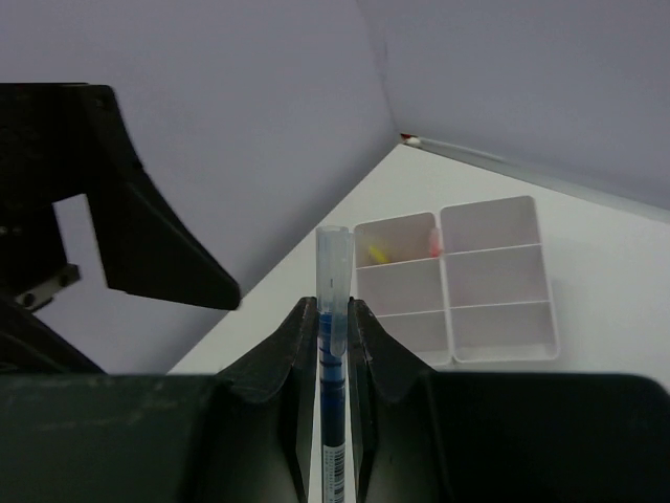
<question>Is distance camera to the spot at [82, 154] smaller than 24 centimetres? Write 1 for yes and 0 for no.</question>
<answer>1</answer>
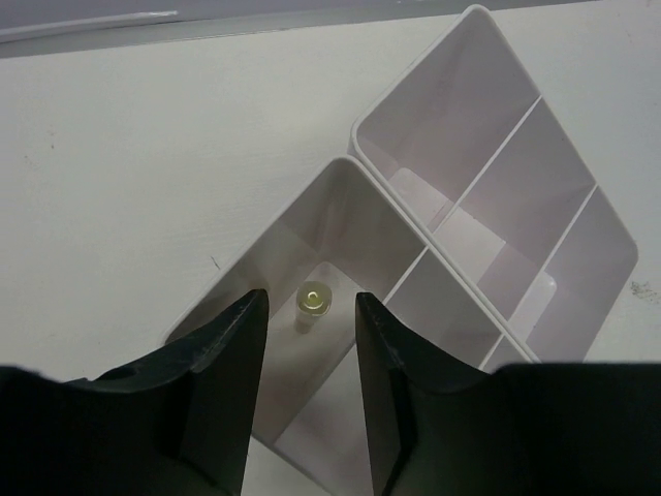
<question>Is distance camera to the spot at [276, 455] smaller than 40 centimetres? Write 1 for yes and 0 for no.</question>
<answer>1</answer>
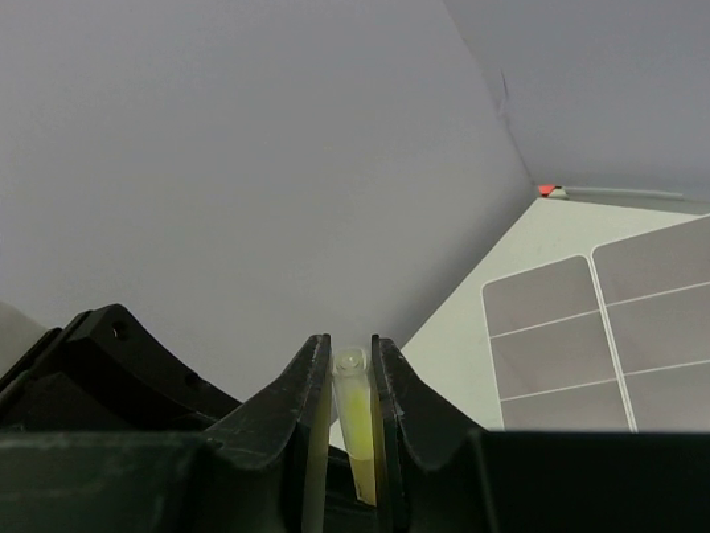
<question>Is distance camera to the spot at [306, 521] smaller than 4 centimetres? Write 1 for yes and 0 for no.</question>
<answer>0</answer>
